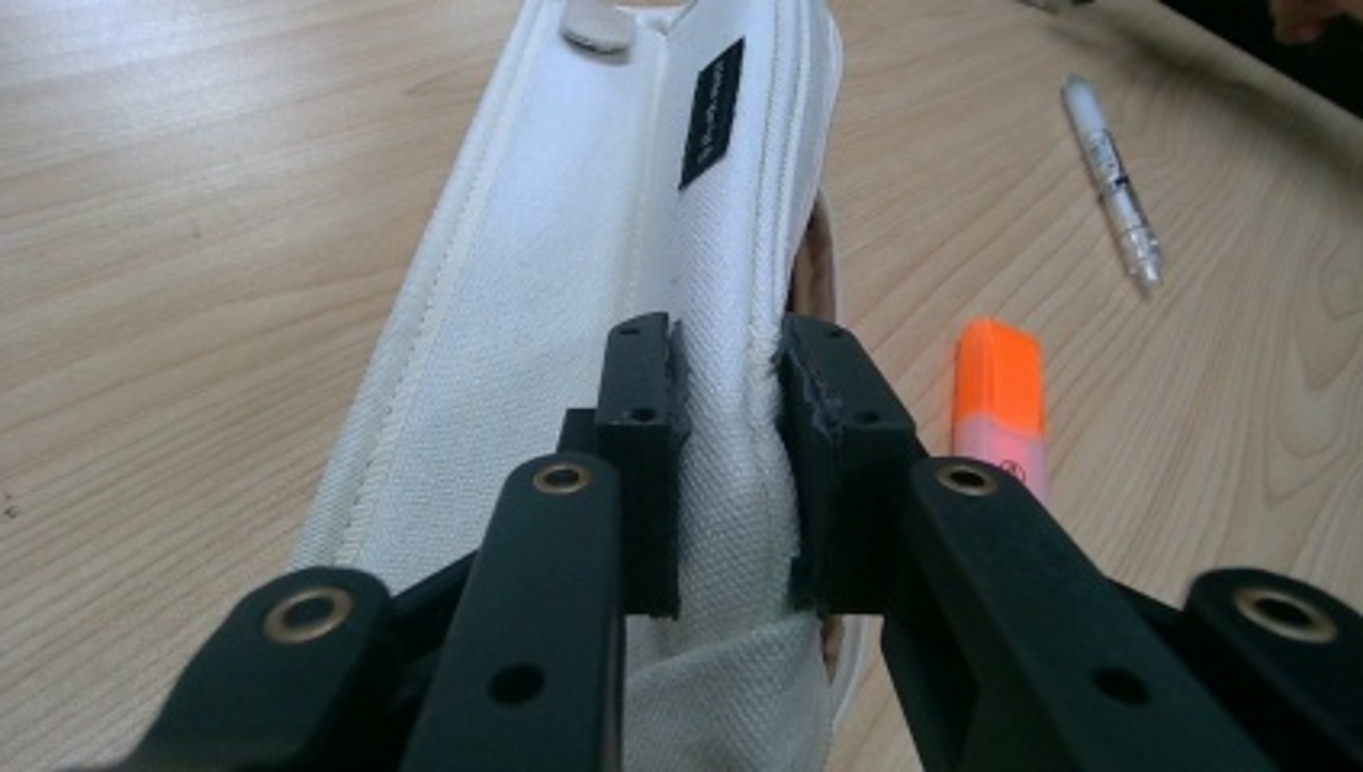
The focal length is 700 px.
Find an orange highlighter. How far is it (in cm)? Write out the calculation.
Pixel: (1001, 400)
Edges: (953, 408), (1043, 408)
Size in the image = 1043 - 953 = 90 px
Physical size ≈ 2.5 cm
Distance from the camera = focal length * physical size / size in the image = 700 * 2.5 / 90 = 19.4 cm
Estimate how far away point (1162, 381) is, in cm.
24.2
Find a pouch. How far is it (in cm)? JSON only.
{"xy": [612, 291], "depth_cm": 19.8}
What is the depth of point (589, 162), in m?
0.224
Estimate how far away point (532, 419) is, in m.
0.175
